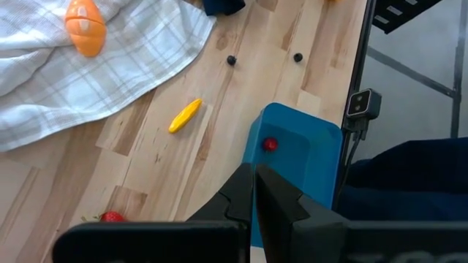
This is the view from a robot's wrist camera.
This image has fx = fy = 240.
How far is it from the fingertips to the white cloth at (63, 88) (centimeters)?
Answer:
I'd put it at 32.3cm.
